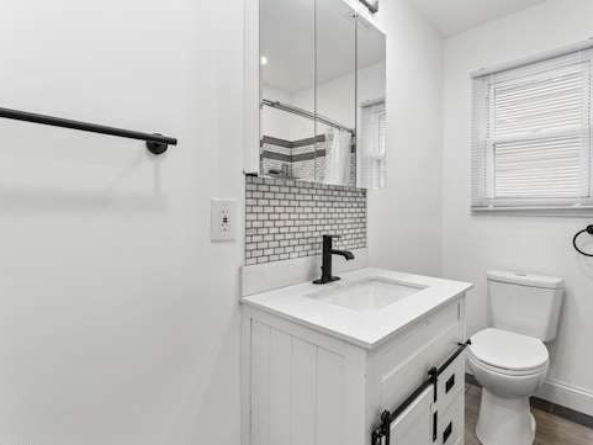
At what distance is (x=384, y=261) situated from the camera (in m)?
1.80

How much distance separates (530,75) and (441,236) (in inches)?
45.9

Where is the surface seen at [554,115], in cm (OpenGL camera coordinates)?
(157, 65, -191)

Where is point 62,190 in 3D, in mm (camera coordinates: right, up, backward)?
(-543, 76, -784)

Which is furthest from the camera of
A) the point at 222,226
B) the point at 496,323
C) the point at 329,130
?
the point at 496,323

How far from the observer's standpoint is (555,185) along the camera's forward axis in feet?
6.26

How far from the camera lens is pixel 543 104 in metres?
1.94

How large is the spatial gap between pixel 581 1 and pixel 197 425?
110 inches

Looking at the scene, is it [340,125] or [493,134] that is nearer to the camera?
[340,125]

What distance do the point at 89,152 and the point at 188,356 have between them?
0.64 meters

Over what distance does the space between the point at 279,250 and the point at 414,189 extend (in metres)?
1.15

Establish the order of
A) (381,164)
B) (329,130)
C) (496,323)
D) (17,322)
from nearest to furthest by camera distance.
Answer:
(17,322) → (329,130) → (381,164) → (496,323)

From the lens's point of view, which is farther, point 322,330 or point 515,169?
point 515,169

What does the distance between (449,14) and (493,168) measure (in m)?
1.04

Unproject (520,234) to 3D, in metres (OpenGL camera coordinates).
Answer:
(1.43, -0.08, -2.02)

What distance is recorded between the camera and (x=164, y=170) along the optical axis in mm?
962

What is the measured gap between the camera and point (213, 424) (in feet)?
3.54

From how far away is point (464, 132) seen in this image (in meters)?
2.23

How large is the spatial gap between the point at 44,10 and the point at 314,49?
896 millimetres

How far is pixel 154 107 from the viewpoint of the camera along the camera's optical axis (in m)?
0.94

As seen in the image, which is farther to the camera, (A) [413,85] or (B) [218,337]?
(A) [413,85]

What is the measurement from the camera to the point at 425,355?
3.47 feet

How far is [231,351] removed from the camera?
44.5 inches
